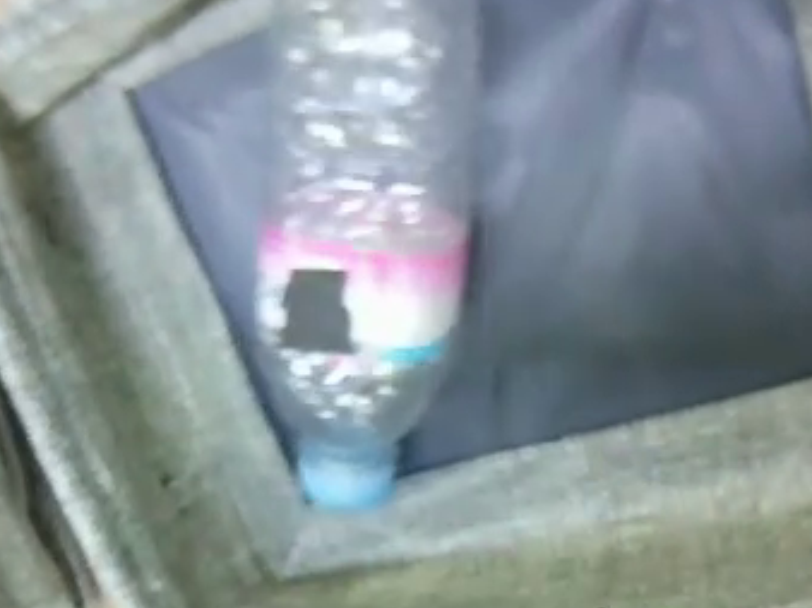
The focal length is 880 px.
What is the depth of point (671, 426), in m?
0.269
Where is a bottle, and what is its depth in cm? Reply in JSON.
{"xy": [366, 234], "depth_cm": 23.1}
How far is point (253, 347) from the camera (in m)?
0.303
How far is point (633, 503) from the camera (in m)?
0.274
